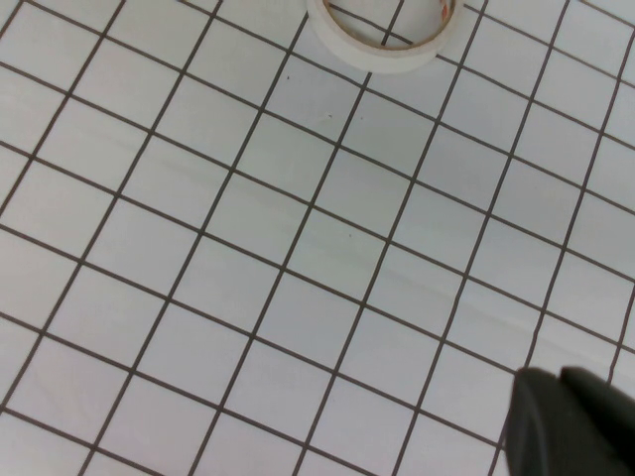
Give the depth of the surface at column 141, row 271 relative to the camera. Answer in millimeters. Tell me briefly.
The surface at column 141, row 271 sits 318 millimetres from the camera.
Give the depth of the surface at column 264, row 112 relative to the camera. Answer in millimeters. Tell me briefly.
The surface at column 264, row 112 sits 343 millimetres from the camera.
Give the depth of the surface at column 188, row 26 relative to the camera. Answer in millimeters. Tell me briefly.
The surface at column 188, row 26 sits 346 millimetres from the camera.
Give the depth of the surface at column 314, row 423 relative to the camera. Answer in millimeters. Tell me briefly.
The surface at column 314, row 423 sits 318 millimetres from the camera.
